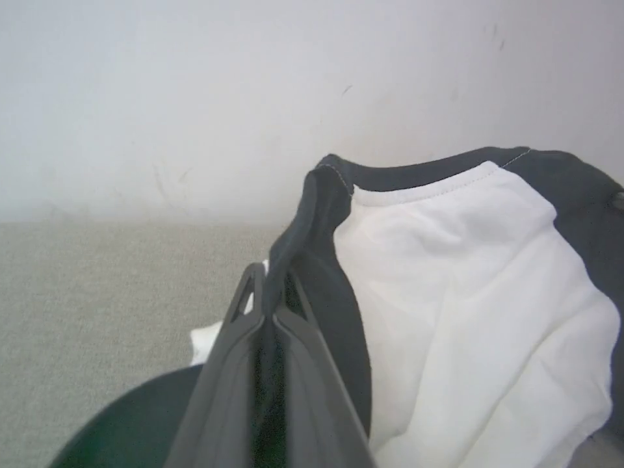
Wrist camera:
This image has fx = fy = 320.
Input: Is the spot at column 558, row 87 more in the foreground than the spot at column 155, row 358? Return a boolean.
Output: False
Input: How far back from the lens is the spot at column 316, row 101? No need to be exact.
Output: 0.40 m
Input: If you measured straight from the spot at column 104, row 84 to the spot at column 77, row 77 with a ruler, what would you get? No need to be exact.
Output: 0.03 m
Input: At what distance from the camera does the spot at column 104, row 84 appear? No need to be exact.
Output: 0.33 m
